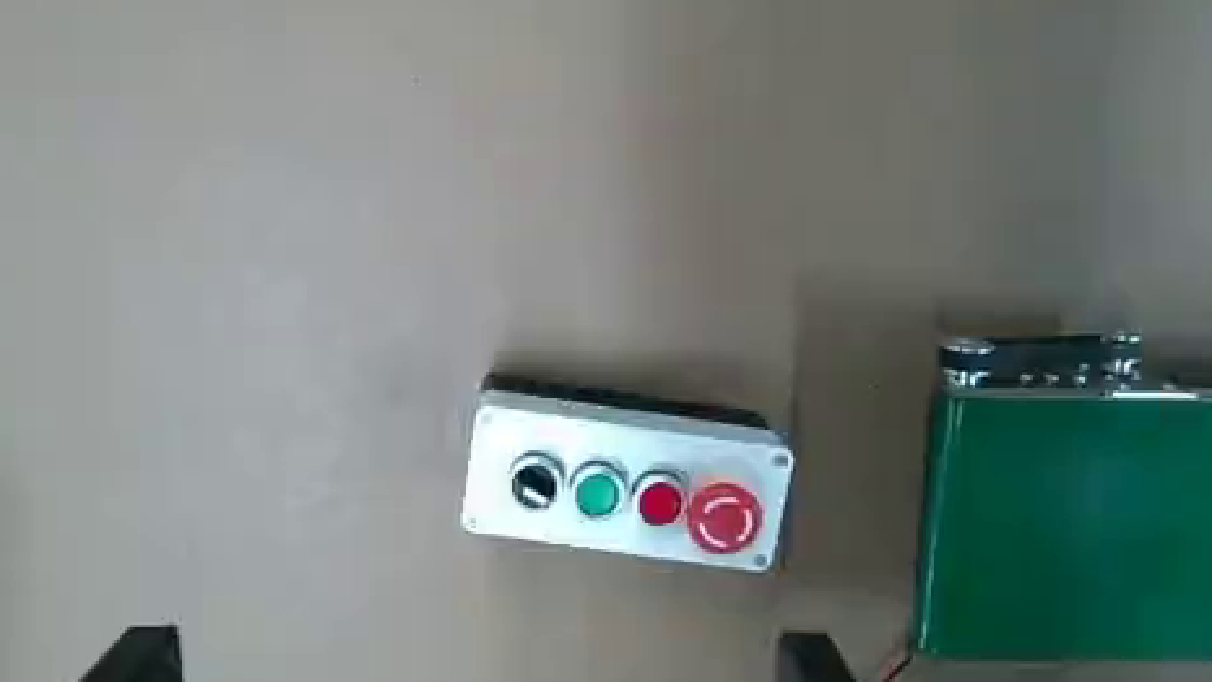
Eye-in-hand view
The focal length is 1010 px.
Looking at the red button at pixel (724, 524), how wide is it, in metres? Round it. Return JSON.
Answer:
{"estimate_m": 0.04}
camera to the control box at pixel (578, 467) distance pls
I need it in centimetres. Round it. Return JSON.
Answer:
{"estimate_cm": 53}
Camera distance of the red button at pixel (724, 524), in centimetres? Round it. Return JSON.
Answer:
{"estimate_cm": 52}
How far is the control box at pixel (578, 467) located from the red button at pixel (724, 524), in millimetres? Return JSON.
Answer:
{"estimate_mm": 80}
